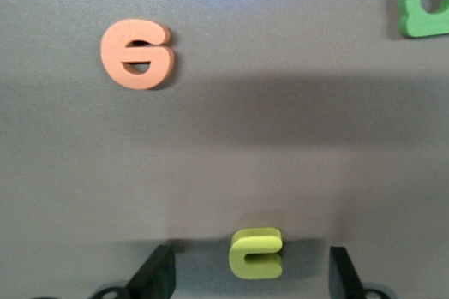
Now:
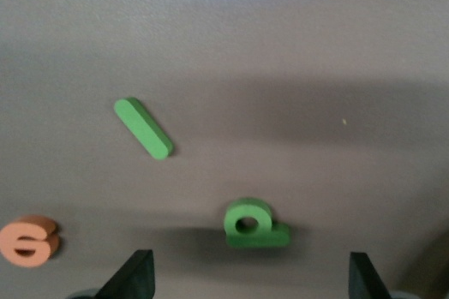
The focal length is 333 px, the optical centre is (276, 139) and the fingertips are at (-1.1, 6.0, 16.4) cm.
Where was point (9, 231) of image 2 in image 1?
[116, 34]
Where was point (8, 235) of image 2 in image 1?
[114, 40]
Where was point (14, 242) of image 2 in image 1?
[122, 51]
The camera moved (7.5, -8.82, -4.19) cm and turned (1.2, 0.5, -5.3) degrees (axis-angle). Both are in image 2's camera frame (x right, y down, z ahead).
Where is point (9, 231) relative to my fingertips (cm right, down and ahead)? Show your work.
In image 1: (116, 34)
Lens distortion: small
Corrected for the turn = (116, 34) rotated by (-1.2, -0.5, 5.3) degrees = (124, 27)
Disparity in y = 27 - 231 = -204 px
Pixels from centre = 27 - 139 = -112 px
Depth = (focal length * move down - pixels from centre * move ahead) / disparity = (333 * (-8.82) - (-112) * (-4.19)) / (-204) = (-2937.06 - 469.28) / (-204) = -3406.34 / (-204) = 16.7 cm
Right of the camera = (x - centre x) * depth / focal length = (9 - 276) * 16.7 / 333 = -13.4 cm
Down from the camera = (y - centre y) * depth / focal length = (231 - 139) * 16.7 / 333 = 4.6 cm
From the fingertips = (right, down, depth) - fingertips = (-13.4, 4.6, 16.7) - (-1.1, 6.0, 16.4) = (-12.3, -1.4, 0.3) cm
Would closing now pinch that exact spot? no
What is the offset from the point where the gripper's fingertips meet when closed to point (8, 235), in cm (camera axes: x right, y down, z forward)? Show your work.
In image 1: (114, 40)
Lens distortion: small
Corrected for the turn = (114, 40) rotated by (-1.2, -0.5, 5.3) degrees = (121, 33)
Disparity in y = 33 - 235 = -202 px
Pixels from centre = 33 - 139 = -106 px
Depth = (focal length * move down - pixels from centre * move ahead) / disparity = (333 * (-8.82) - (-106) * (-4.19)) / (-202) = (-2937.06 - 444.14) / (-202) = -3381.2 / (-202) = 16.7 cm
Right of the camera ≈ -13.6 cm
Down from the camera ≈ 4.9 cm
From the fingertips = (right, down, depth) - fingertips = (-13.6, 4.9, 16.7) - (-1.1, 6.0, 16.4) = (-12.5, -1.1, 0.3) cm
Would closing now pinch that exact spot? no
